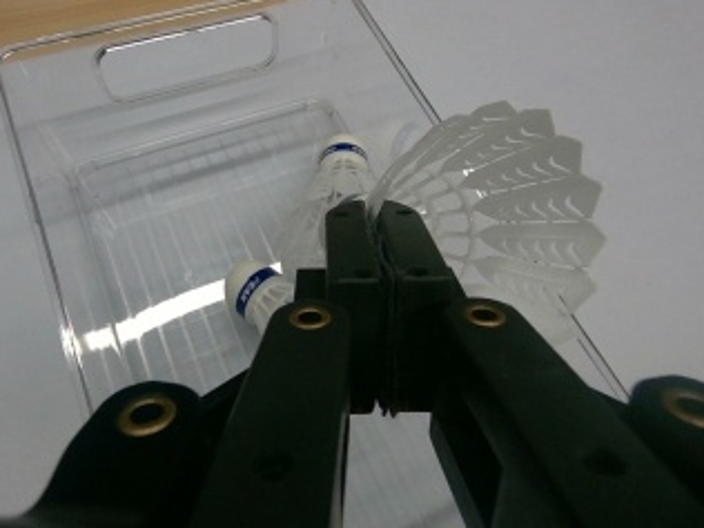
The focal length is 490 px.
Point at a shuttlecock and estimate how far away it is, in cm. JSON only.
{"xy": [259, 290], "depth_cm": 20.4}
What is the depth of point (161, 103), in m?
0.28
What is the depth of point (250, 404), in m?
0.06
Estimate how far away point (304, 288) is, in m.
0.10
